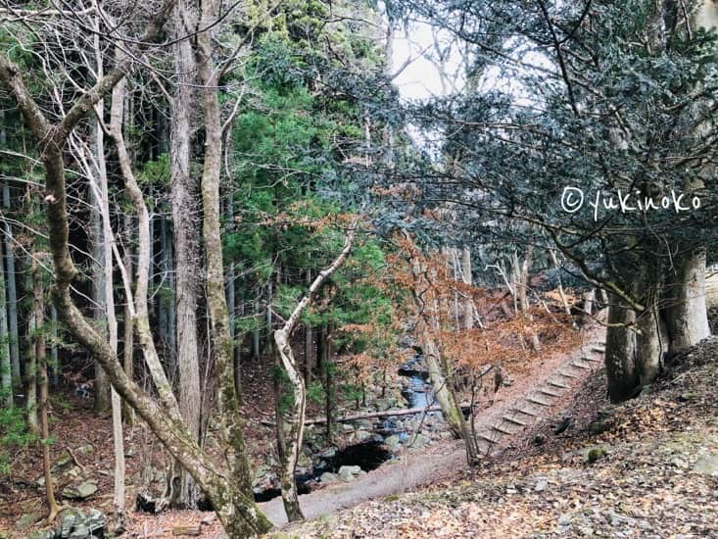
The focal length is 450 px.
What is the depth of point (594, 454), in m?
4.55
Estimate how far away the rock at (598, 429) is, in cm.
573.8
